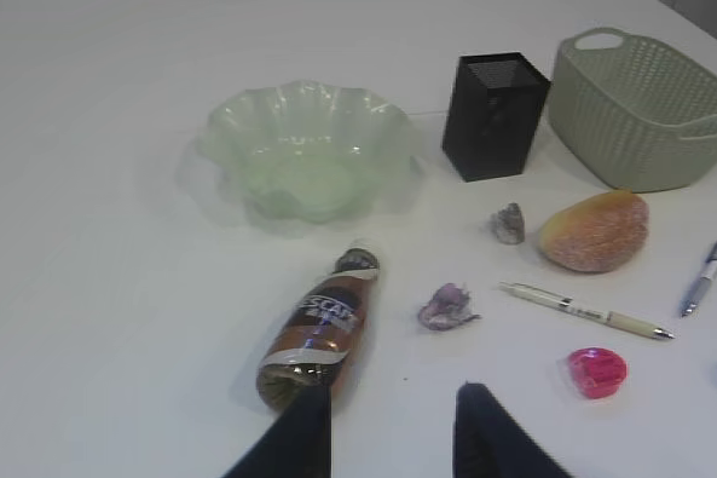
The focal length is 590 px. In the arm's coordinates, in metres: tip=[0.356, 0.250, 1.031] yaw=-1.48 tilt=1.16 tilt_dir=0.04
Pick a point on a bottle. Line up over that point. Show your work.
Bottle: at (318, 338)
Going straight down, the gripper lands: below the image
Offset right in the image ≈ -0.021 m
Offset up in the image ≈ 0.191 m
Image right, in the arm's axes = (cos(yaw), sin(yaw)) = (cos(-1.48), sin(-1.48)) = (0.091, -0.996)
Image up, in the arm's axes = (-sin(yaw), cos(yaw)) = (0.996, 0.091)
Move = offset right * image right + offset up * image up = -0.021 * (0.091, -0.996) + 0.191 * (0.996, 0.091) = (0.188, 0.038) m
New position = tip + move = (0.356, 0.250) + (0.188, 0.038) = (0.544, 0.288) m
Length of the move = sqrt(0.188^2 + 0.038^2) = 0.192 m
Lined up before moving (within 0.02 m)? 0.192 >= 0.02, so no
